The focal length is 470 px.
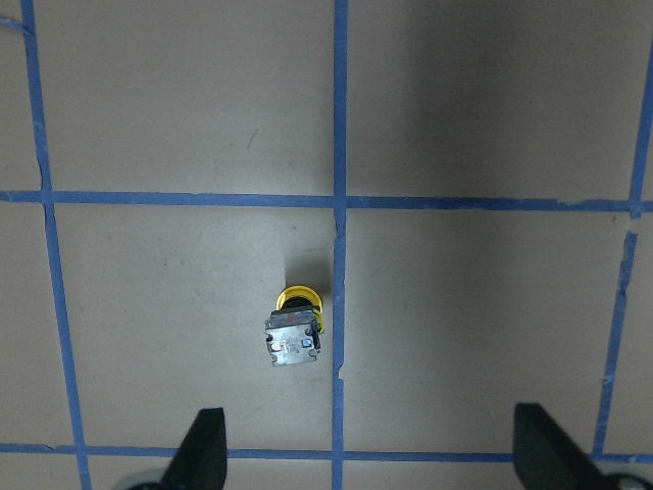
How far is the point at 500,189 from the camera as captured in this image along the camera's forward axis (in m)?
0.38

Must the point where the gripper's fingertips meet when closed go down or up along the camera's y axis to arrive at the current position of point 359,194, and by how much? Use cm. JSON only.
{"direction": "up", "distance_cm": 10.0}

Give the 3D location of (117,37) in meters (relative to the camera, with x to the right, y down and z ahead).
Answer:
(-0.161, -0.160, 0.359)

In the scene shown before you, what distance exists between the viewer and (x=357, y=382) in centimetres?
42.5

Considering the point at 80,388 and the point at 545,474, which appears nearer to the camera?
the point at 545,474

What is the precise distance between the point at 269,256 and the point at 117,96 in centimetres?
17.3

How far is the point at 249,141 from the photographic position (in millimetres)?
376

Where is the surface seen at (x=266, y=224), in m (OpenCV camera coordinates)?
(-0.052, -0.019, 0.392)

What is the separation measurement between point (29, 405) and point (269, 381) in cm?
22.5

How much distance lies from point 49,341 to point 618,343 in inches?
19.73

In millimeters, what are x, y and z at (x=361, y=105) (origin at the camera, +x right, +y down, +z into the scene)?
(25, -110, 369)

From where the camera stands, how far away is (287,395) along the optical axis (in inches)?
16.89

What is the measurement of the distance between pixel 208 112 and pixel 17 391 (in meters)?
0.31

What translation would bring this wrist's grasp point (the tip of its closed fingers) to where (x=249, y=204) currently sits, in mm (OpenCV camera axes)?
(-78, -92, 228)

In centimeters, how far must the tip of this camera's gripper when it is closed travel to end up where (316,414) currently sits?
29.1

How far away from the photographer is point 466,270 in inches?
15.68

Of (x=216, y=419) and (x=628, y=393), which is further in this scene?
(x=628, y=393)

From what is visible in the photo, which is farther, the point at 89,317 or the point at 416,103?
the point at 89,317

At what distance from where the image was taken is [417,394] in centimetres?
42.7

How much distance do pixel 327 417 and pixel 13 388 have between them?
11.30 inches

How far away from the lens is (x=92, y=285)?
0.41 m

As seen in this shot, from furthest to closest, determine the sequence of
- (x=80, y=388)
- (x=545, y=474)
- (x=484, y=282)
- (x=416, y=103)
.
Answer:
(x=80, y=388)
(x=484, y=282)
(x=416, y=103)
(x=545, y=474)

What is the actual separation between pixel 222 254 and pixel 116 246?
0.09m

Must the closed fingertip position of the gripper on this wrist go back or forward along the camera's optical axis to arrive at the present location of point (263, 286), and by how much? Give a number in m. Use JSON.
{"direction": "forward", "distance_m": 0.244}

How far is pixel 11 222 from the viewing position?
0.39 metres

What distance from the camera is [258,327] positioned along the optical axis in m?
0.41

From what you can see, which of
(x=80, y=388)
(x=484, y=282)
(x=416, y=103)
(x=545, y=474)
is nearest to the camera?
(x=545, y=474)
